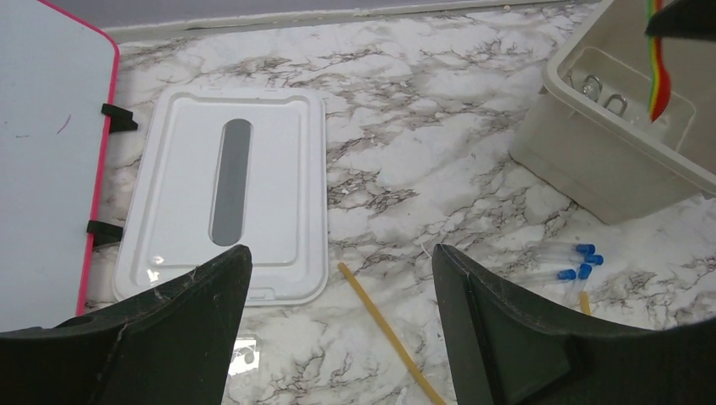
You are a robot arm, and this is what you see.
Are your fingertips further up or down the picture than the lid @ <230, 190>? down
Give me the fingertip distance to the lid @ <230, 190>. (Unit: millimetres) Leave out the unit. 303
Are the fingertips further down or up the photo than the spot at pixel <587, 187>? down
